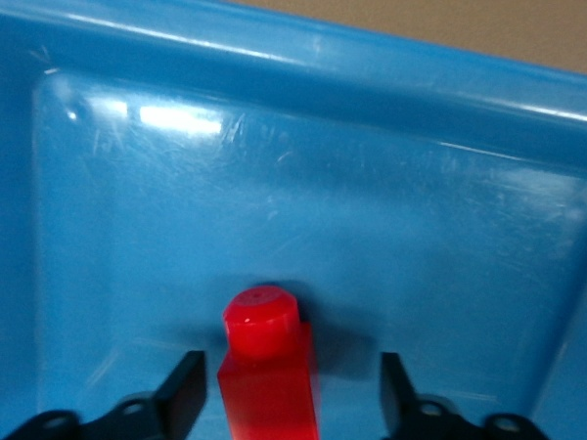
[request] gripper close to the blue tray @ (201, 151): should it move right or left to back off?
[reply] Right.
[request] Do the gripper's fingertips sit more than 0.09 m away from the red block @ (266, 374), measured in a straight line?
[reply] No.
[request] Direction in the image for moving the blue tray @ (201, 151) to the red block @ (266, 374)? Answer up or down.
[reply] Down.
